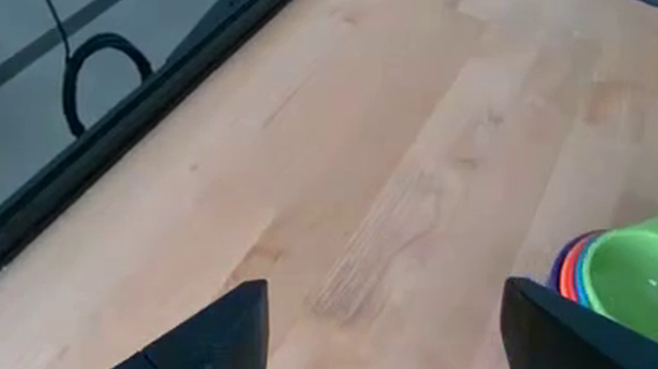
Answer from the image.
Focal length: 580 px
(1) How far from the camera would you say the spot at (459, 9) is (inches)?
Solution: 20.4in
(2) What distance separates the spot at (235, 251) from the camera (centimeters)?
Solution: 34.7cm
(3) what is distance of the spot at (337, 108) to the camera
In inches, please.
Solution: 16.9in
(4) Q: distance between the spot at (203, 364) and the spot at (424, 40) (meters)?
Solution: 0.449m
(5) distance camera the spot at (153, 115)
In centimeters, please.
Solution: 40.6cm
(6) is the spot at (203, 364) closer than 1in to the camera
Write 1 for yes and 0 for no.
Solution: 0
